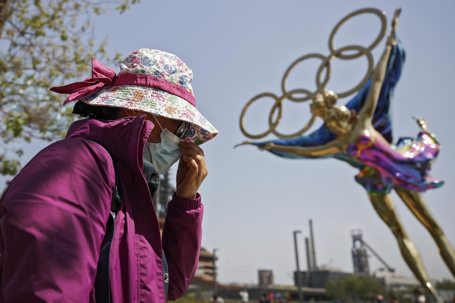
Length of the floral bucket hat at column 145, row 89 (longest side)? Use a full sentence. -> End to end, the floral bucket hat at column 145, row 89 spans about 0.46 m.
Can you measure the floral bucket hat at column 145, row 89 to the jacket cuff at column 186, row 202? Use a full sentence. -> The straight-line distance between the floral bucket hat at column 145, row 89 and the jacket cuff at column 186, row 202 is 0.33 m.
